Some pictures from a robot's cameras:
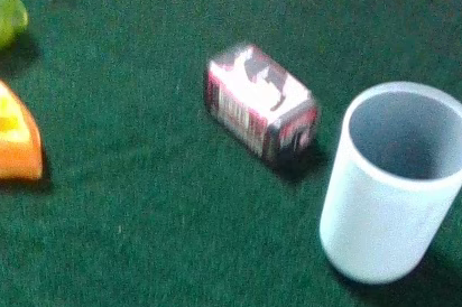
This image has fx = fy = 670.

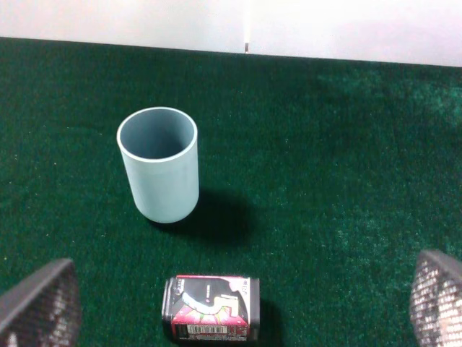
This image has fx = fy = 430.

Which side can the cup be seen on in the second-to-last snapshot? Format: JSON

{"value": "right"}

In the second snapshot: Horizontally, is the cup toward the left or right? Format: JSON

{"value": "left"}

